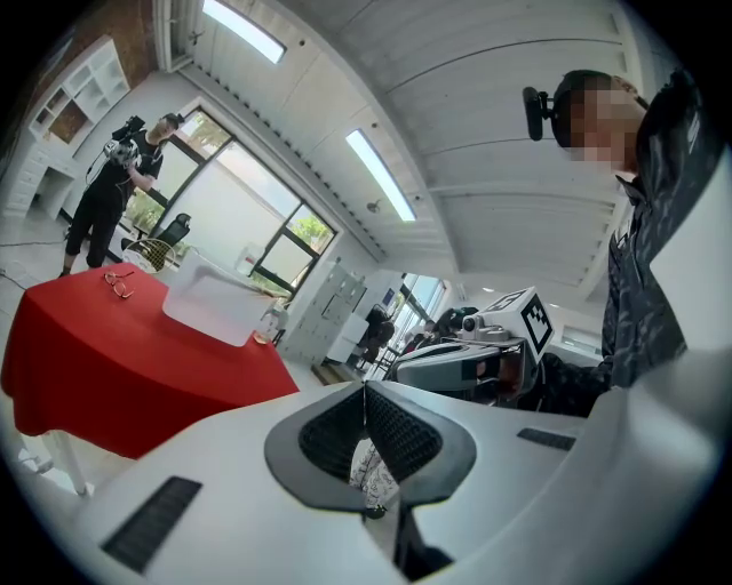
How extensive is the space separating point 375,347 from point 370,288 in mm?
1244

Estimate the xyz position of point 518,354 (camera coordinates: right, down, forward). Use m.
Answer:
(0.148, 0.059, 0.129)

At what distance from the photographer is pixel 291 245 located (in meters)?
2.786

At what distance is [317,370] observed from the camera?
271.1cm

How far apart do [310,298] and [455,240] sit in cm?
232.7

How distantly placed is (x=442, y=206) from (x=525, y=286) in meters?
1.578

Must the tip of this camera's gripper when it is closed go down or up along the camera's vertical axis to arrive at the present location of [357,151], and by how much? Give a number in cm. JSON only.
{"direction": "up", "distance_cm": 141.7}

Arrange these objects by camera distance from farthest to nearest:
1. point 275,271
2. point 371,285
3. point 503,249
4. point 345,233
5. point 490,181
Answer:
point 371,285
point 345,233
point 275,271
point 503,249
point 490,181

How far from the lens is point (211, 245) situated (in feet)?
6.586

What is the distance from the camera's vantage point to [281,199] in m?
2.528

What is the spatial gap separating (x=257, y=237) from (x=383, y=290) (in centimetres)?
278.5

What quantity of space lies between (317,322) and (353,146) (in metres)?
2.437

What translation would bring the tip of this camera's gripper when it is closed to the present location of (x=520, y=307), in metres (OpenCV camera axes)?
(0.145, -0.040, 0.025)

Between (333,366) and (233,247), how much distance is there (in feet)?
8.798

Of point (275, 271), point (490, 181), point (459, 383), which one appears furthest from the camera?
point (275, 271)

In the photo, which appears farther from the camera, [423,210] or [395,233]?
[395,233]

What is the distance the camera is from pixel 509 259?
1954 mm

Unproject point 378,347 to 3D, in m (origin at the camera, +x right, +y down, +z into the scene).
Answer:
(0.245, 1.109, 3.437)

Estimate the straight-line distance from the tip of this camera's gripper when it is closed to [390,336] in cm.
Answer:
348.5

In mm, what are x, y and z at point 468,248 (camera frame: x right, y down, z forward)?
(1500, -678, 2248)

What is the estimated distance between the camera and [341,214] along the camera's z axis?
112.97 inches

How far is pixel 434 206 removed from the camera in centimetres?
168.3

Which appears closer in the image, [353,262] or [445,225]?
[445,225]

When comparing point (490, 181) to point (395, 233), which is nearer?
point (490, 181)

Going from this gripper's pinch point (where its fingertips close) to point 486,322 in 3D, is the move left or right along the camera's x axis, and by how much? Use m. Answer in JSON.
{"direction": "right", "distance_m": 0.134}

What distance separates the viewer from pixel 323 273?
2.788m

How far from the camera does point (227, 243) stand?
216.3 cm
